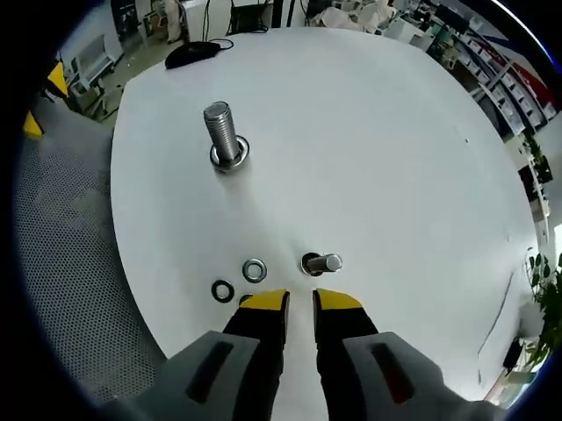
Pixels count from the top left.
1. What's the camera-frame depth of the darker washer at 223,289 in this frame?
About 0.129 m.
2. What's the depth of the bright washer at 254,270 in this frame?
About 0.137 m.
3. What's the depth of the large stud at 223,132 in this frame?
About 0.117 m.
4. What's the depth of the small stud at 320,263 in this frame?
About 0.099 m.
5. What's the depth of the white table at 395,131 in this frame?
About 0.207 m.
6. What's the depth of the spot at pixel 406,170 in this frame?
About 0.187 m.
